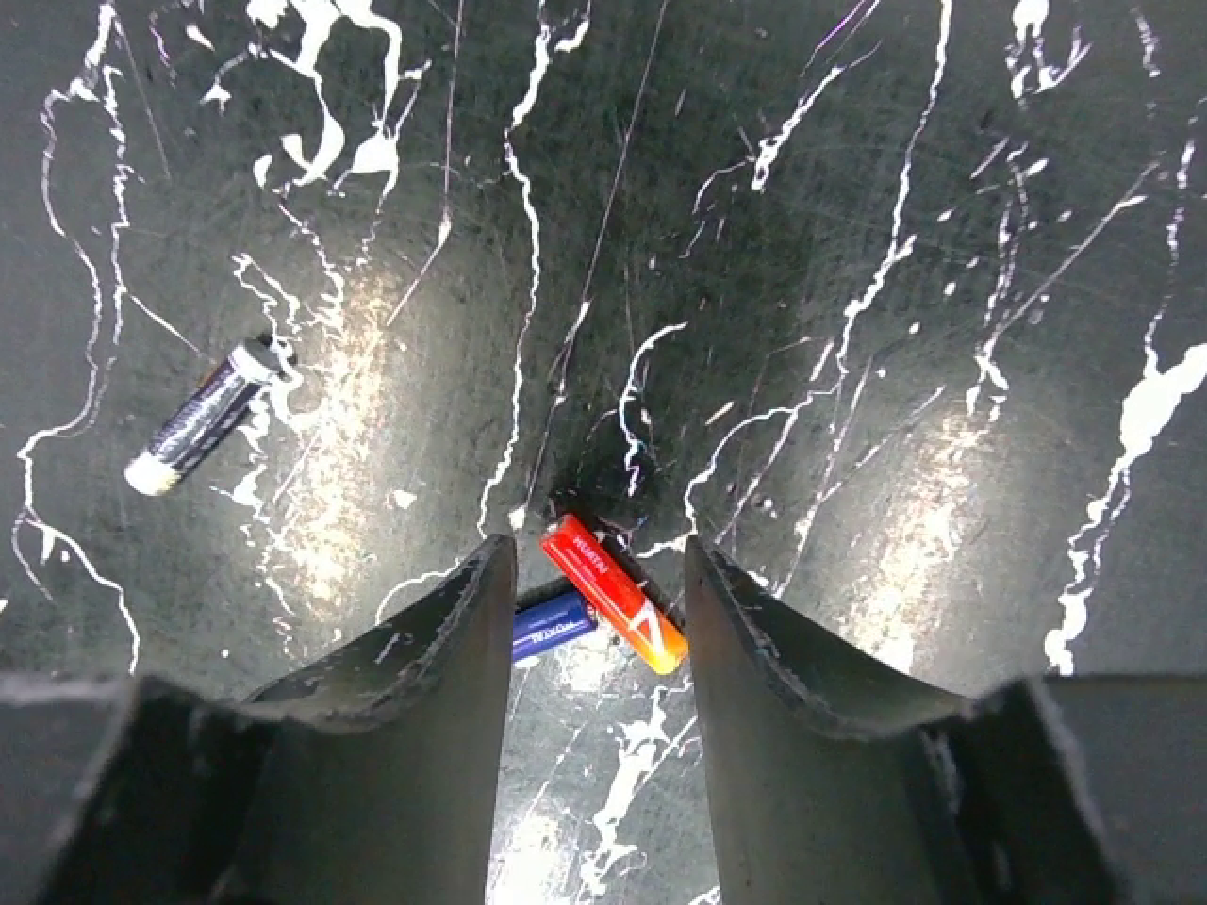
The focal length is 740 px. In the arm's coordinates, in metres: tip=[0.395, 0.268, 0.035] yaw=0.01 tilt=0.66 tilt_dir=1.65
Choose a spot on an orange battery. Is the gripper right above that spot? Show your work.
Orange battery: pixel (617, 600)
Spot straight below the gripper: (608, 524)
Gap right in the picture ≈ 0.003 m
Gap up in the picture ≈ -0.015 m
Picture right, in the arm's axes = (cos(yaw), sin(yaw)) = (cos(0.01), sin(0.01)) = (1.000, 0.010)
Picture up, in the arm's axes = (-sin(yaw), cos(yaw)) = (-0.010, 1.000)
Move = gap right × picture right + gap up × picture up = 0.003 × (1.000, 0.010) + (-0.015) × (-0.010, 1.000) = (0.003, -0.015) m
New position = tip + move = (0.395, 0.268) + (0.003, -0.015) = (0.398, 0.253) m
Length of the move = √(0.003² + (-0.015)²) = 0.015 m
Lined up (within 0.02 m)? 0.015 < 0.02, so yes
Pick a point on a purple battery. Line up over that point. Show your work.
Purple battery: pixel (542, 626)
Spot straight below the gripper: (608, 524)
Gap right in the picture ≈ -0.014 m
Gap up in the picture ≈ -0.022 m
Picture right, in the arm's axes = (cos(yaw), sin(yaw)) = (cos(0.01), sin(0.01)) = (1.000, 0.010)
Picture up, in the arm's axes = (-sin(yaw), cos(yaw)) = (-0.010, 1.000)
Move = gap right × picture right + gap up × picture up = -0.014 × (1.000, 0.010) + (-0.022) × (-0.010, 1.000) = (-0.014, -0.022) m
New position = tip + move = (0.395, 0.268) + (-0.014, -0.022) = (0.381, 0.246) m
Length of the move = √((-0.014)² + (-0.022)²) = 0.026 m
Lined up to begin with (within 0.02 m)? 0.026 ≥ 0.02, so no
